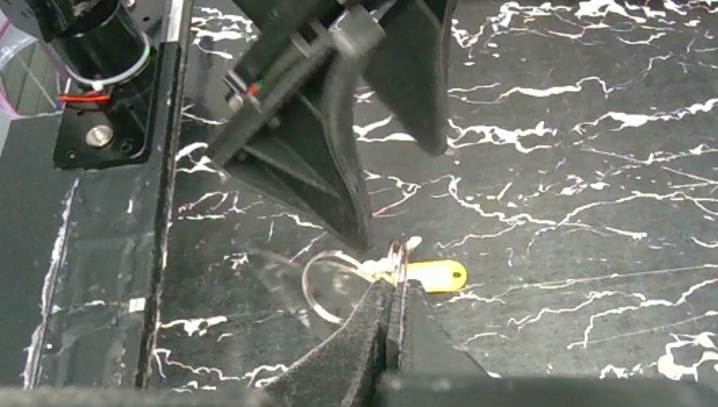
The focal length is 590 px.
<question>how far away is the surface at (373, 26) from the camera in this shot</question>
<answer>About 20.3 centimeters.</answer>
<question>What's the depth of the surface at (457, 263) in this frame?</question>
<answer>About 38.3 centimeters.</answer>
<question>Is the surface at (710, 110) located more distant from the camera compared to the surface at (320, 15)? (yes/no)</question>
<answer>Yes.</answer>
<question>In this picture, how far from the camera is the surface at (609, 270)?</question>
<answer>About 37.0 centimeters.</answer>
